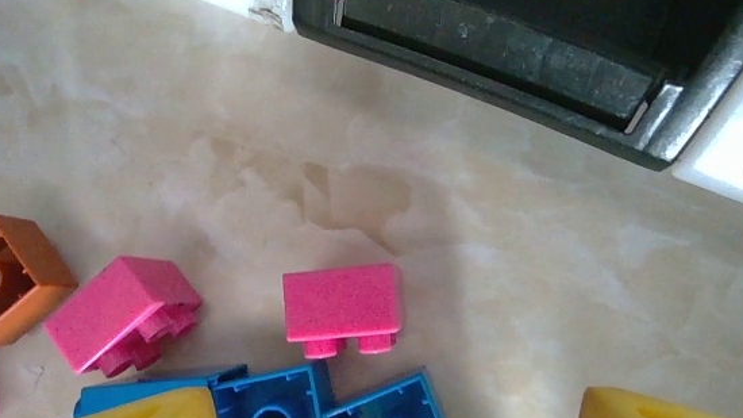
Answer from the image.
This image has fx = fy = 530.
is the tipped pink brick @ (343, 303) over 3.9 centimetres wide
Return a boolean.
false

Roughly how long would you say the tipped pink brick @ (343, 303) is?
approximately 3.3 centimetres

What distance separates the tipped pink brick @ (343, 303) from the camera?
approximately 14.9 centimetres

